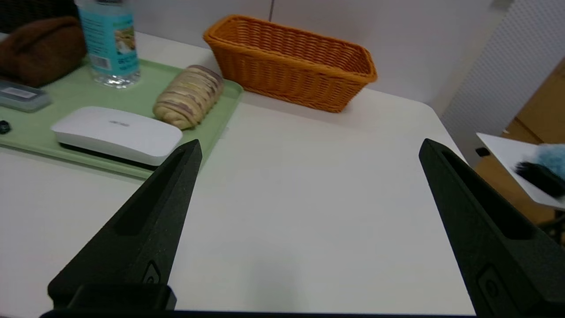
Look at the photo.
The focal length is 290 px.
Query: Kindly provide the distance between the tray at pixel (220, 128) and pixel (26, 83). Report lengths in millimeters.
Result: 257 millimeters.
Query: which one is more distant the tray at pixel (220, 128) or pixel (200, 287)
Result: The tray at pixel (220, 128).
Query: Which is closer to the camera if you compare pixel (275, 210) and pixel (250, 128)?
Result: Pixel (275, 210).
